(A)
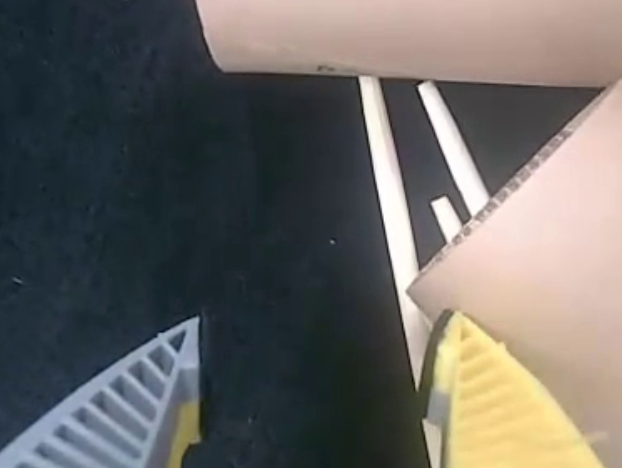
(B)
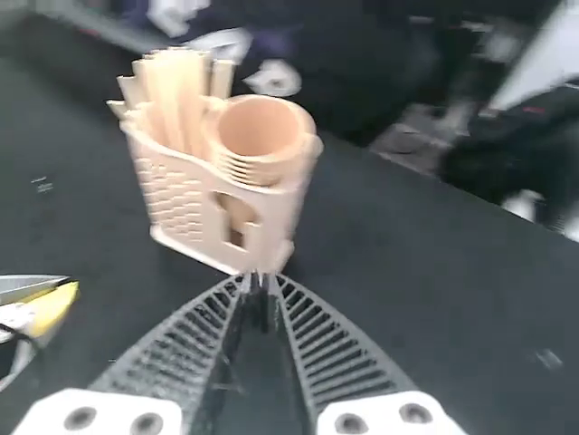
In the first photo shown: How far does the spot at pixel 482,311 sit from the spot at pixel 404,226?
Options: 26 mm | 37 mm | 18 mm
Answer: 37 mm
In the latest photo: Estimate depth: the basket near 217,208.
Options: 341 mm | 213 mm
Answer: 341 mm
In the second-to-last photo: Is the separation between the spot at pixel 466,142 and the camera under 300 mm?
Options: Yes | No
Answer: Yes
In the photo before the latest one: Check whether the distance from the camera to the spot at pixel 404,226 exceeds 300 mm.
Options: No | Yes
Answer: No
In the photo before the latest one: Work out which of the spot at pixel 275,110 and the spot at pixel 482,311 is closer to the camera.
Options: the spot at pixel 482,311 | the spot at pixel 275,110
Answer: the spot at pixel 482,311
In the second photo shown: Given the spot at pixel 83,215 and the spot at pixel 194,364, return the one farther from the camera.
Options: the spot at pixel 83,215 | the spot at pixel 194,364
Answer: the spot at pixel 83,215
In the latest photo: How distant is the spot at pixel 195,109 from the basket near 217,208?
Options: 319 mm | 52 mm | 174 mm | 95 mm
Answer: 95 mm
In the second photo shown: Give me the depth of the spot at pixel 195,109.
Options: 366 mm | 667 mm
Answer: 366 mm
